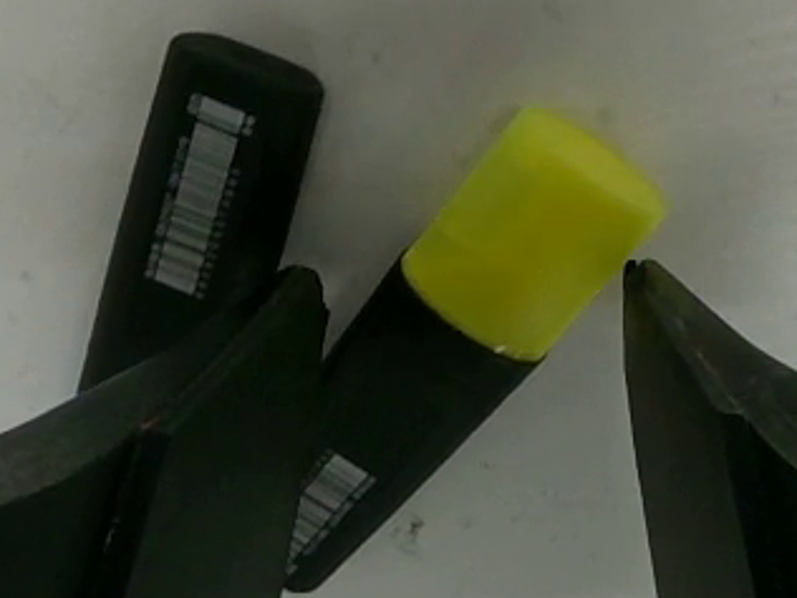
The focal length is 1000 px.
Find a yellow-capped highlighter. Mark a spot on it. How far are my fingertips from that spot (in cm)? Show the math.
Where the fingertips would meet: at (472, 285), depth ≈ 14.9 cm
Yellow-capped highlighter: at (556, 210), depth ≈ 13.9 cm
Ahead = object depth - fingertip depth = 13.9 - 14.9 = -1.0 cm
Right of the fingertips ≈ 1.2 cm
Down from the fingertips ≈ -1.2 cm
Distance = √(ahead² + right² + down²) = √((-1.0)² + 1.2² + (-1.2)²) = 2.0 cm
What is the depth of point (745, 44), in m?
0.14
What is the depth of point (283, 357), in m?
0.12
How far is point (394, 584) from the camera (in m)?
0.19
